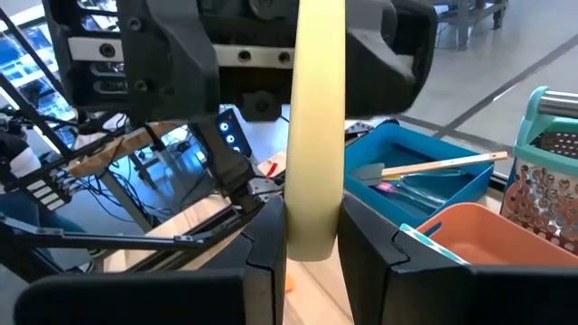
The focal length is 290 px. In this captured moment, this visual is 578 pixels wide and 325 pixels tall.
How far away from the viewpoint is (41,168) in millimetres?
1388

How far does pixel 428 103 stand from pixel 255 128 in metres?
1.670

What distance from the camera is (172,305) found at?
0.114 feet

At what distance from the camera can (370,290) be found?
7.4 cm

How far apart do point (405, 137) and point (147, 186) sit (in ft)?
7.960

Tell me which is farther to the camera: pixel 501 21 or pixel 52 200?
pixel 501 21

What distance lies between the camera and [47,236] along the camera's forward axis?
0.469 metres

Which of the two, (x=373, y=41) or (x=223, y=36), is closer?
(x=373, y=41)

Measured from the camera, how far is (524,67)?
2.348 metres

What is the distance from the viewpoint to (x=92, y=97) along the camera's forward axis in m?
0.146

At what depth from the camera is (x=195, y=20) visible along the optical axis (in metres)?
0.110

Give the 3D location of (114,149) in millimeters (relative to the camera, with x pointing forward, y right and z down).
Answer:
(1374, -816, -54)

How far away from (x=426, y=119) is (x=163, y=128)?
6.042ft

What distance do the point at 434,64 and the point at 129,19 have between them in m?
3.303

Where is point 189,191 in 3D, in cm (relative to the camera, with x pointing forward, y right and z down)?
(226.4, -76.0, 23.7)

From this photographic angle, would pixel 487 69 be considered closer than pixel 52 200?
No

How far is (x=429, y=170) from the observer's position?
0.553 m

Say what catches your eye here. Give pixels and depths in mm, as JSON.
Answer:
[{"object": "wooden-handled utensil", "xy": [443, 166], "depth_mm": 535}]
